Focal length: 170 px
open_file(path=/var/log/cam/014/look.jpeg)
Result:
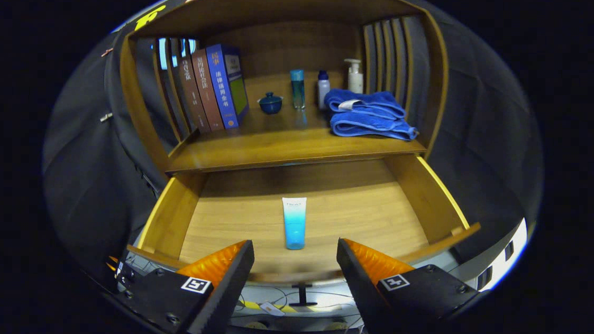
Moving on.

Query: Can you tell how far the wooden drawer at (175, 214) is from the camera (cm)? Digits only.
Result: 30.0
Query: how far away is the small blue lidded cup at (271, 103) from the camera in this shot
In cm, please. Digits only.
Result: 50.1
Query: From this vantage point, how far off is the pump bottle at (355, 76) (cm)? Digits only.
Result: 48.1
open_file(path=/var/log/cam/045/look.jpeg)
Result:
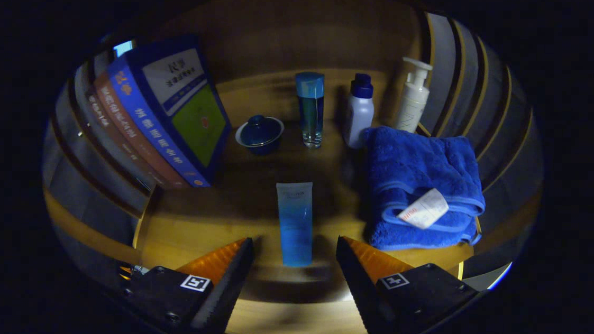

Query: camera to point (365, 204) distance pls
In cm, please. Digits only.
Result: 20.2
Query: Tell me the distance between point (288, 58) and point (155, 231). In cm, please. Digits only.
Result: 38.6
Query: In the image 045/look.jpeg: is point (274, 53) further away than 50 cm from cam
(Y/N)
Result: N
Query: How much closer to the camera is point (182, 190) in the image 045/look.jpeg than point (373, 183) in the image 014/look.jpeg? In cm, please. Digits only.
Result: 16.6
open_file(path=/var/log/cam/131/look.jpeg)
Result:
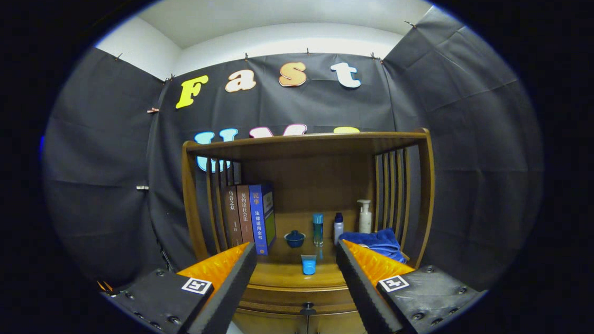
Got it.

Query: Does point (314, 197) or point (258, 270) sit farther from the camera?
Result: point (314, 197)
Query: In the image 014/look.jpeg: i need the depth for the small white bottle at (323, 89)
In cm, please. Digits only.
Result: 49.8
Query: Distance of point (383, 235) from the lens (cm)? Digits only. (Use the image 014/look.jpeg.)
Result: 28.9
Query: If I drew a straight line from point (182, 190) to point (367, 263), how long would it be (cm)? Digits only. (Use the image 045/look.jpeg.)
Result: 28.2
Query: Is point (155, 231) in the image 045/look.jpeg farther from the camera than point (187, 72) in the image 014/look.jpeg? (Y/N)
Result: N
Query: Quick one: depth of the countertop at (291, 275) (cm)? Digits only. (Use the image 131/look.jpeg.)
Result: 36.2
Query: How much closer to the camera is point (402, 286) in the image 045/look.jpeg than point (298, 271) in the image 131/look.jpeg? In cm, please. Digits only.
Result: 33.2
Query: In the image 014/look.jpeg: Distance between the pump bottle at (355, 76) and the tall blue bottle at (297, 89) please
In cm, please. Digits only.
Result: 20.2
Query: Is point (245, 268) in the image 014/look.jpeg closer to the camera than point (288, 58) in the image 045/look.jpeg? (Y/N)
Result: Y
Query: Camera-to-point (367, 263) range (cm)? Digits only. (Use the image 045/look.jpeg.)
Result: 9.0
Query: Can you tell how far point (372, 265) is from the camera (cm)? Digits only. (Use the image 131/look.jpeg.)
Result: 8.5
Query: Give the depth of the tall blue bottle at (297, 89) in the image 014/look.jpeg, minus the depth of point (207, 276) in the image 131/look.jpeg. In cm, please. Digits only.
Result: 43.4
